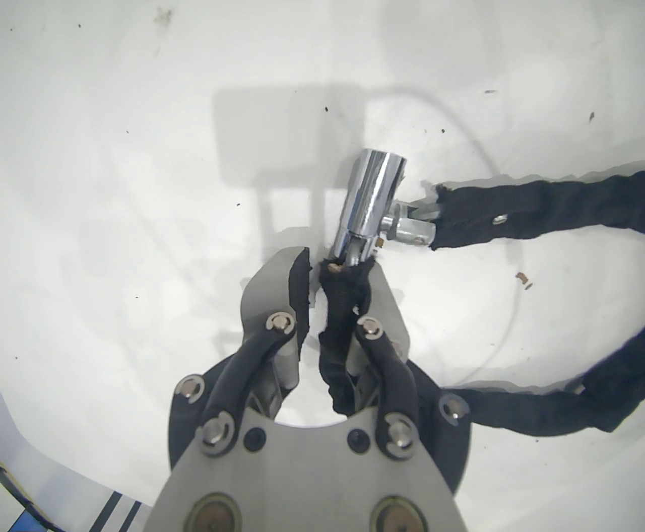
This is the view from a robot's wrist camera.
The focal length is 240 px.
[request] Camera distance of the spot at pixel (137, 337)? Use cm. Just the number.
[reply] 16.7
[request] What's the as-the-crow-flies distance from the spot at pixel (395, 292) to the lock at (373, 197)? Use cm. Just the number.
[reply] 5.7
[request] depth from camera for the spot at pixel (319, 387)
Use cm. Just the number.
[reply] 16.3
